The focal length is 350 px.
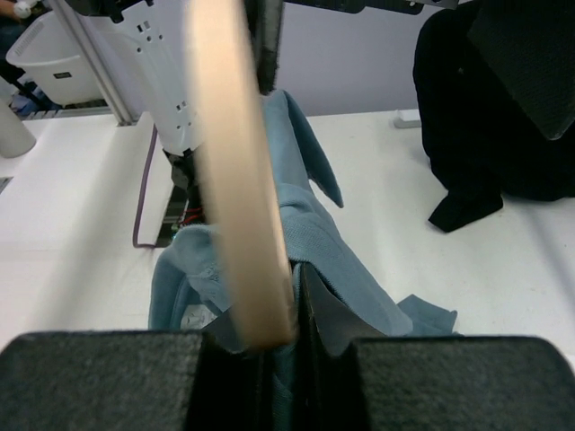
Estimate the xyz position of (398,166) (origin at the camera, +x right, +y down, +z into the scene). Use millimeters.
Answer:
(198, -104, 675)

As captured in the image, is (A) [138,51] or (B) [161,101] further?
(B) [161,101]

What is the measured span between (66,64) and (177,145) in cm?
64.3

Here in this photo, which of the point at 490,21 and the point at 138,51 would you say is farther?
the point at 138,51

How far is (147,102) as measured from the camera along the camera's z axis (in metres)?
0.48

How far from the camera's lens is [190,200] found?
63.2 centimetres

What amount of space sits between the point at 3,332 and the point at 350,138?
69.1 centimetres

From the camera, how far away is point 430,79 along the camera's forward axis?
20.77 inches

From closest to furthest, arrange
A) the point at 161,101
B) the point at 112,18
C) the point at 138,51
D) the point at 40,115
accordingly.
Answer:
the point at 112,18
the point at 138,51
the point at 161,101
the point at 40,115

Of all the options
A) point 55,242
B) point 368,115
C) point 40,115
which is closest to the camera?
point 55,242

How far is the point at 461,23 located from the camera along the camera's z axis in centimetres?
45.4

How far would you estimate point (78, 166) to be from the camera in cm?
76.5

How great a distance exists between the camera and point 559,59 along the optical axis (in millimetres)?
98

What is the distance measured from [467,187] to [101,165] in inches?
28.79

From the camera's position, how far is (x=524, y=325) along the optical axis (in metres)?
0.47

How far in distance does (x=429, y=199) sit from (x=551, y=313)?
0.802 ft

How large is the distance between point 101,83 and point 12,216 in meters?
0.33

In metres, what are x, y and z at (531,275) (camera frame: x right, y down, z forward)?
(0.346, 0.079, 0.511)

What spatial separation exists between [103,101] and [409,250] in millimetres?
925

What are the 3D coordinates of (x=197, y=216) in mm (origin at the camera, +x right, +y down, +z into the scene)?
(-173, -8, 628)

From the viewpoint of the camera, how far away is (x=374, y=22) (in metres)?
0.68

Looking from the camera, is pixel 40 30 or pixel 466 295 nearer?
pixel 466 295

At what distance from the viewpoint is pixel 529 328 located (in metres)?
0.47
